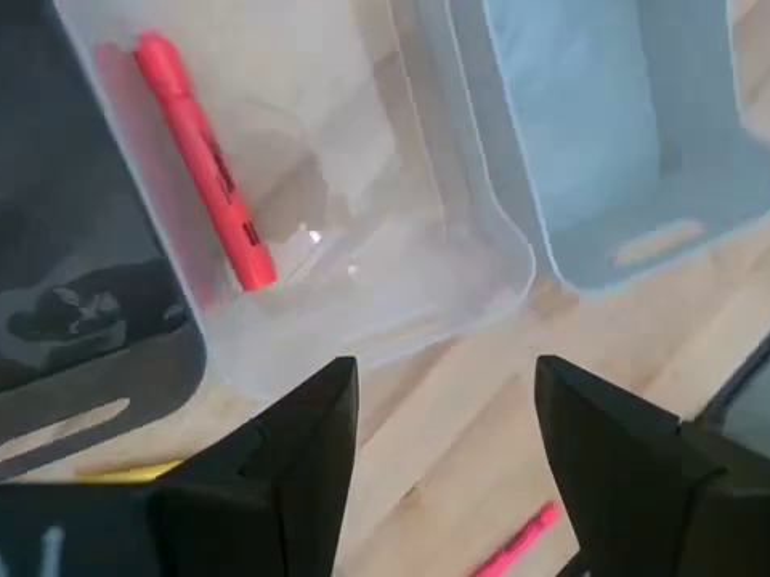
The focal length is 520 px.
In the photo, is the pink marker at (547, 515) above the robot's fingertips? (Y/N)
N
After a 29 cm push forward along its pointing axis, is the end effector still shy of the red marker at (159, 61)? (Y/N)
N
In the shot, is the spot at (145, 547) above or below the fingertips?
below
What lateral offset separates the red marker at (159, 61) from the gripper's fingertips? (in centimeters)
left: 11.4 cm
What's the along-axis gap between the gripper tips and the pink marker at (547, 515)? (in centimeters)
19.3 cm
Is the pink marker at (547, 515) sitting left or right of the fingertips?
right
